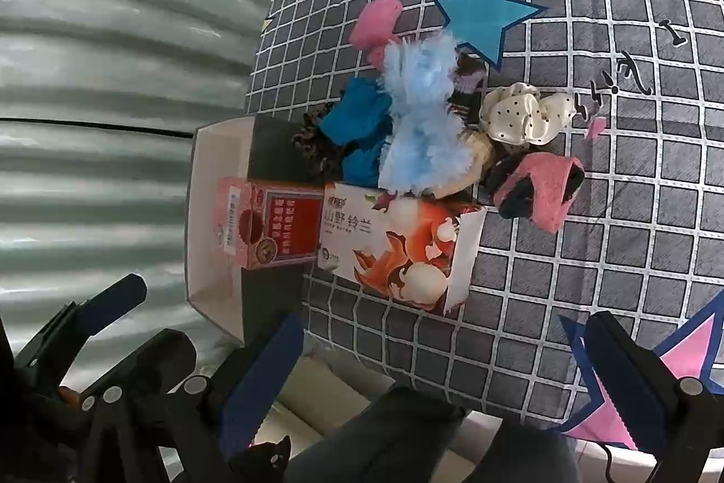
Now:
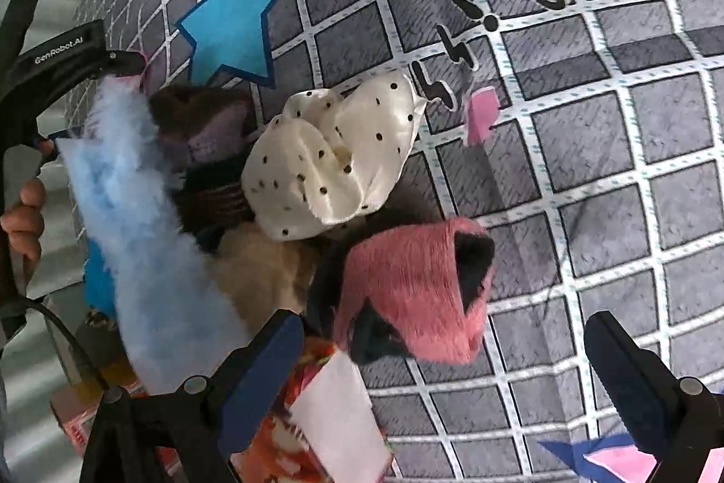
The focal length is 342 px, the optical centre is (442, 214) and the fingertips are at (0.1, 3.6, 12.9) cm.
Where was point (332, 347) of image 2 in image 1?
[481, 207]
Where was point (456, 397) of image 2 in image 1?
[527, 265]
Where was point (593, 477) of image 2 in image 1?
[579, 362]
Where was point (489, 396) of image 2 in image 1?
[545, 271]
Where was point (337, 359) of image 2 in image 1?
[479, 214]
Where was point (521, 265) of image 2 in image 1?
[589, 200]
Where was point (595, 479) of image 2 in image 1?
[579, 365]
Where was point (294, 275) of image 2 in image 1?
[485, 161]
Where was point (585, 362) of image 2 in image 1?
[602, 269]
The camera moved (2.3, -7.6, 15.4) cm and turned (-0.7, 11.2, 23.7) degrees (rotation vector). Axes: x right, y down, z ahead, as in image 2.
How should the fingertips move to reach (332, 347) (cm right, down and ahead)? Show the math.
Match in image 1: (481, 207)
Lens distortion: too large to triangulate
Estimated depth: about 15.2 cm
Right of the camera: about -5.4 cm
Down from the camera: about 6.5 cm
Offset = (right, down, depth) - fingertips = (-5.4, 6.5, 15.2) - (0.1, 3.6, 12.9) = (-5.5, 2.9, 2.3) cm
Would closing now pinch that exact spot? no
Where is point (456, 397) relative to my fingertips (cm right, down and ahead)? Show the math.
Match in image 1: (527, 265)
Lens distortion: too large to triangulate
Estimated depth: about 16.0 cm
Right of the camera: about 0.7 cm
Down from the camera: about 9.6 cm
Offset = (right, down, depth) - fingertips = (0.7, 9.6, 16.0) - (0.1, 3.6, 12.9) = (0.6, 6.0, 3.1) cm
Would closing now pinch that exact spot? no
